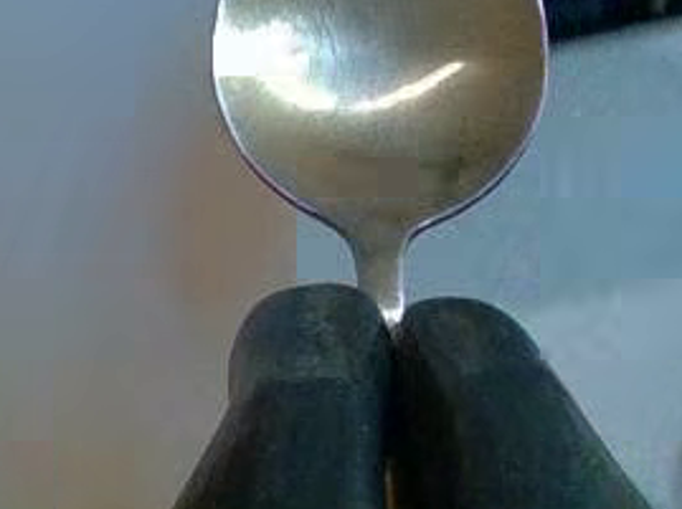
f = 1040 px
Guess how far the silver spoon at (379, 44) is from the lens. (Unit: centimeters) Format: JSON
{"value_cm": 13.0}

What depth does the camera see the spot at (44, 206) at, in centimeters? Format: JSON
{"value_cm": 22.7}

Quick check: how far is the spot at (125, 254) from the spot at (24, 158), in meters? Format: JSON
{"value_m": 0.033}

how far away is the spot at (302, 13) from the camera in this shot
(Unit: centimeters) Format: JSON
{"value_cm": 13.1}

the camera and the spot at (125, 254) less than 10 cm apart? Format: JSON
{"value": false}

